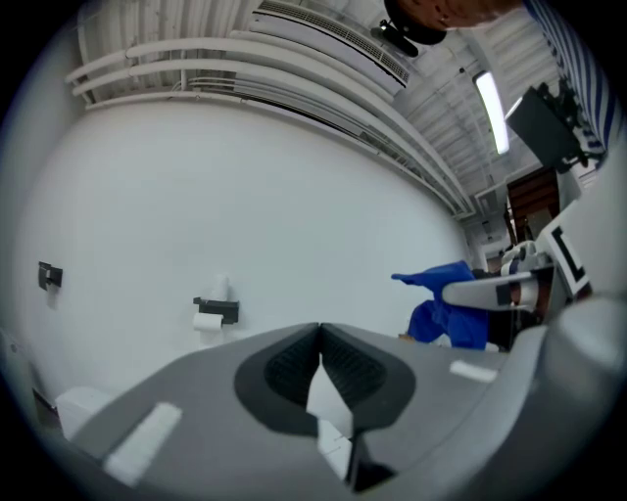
Q: Camera-wise, the paper-roll holder located at (x=217, y=312) or point (x=366, y=241), which is closer?
A: paper-roll holder located at (x=217, y=312)
Q: Camera-wise, point (x=449, y=189) or point (x=399, y=125), which is closer?
A: point (x=399, y=125)
Q: Camera-wise, point (x=385, y=345) or point (x=247, y=119), which is closer?
A: point (x=385, y=345)
